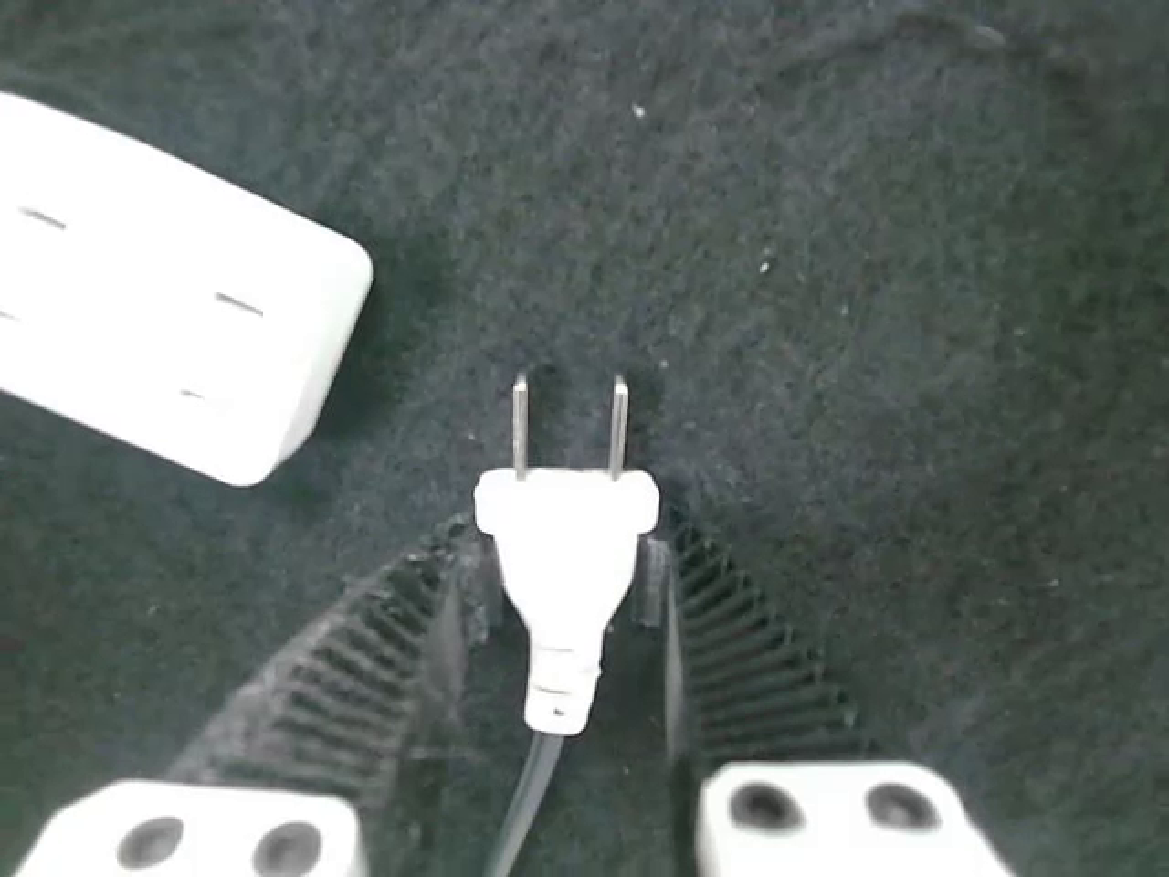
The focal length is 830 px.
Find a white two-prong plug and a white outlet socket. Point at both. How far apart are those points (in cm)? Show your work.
White two-prong plug: pixel (561, 543), depth ≈ 11.3 cm
White outlet socket: pixel (168, 366), depth ≈ 9.4 cm
Difference across the image ≈ 4.9 cm
Depth difference = 11.3 − 9.4 = 1.9 cm
Distance = √(difference across the image² + depth difference²) = √(4.9² + 1.9²) = 5.3 cm
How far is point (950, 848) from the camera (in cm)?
7.2
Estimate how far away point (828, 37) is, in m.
0.099
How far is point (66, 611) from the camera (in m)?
0.125
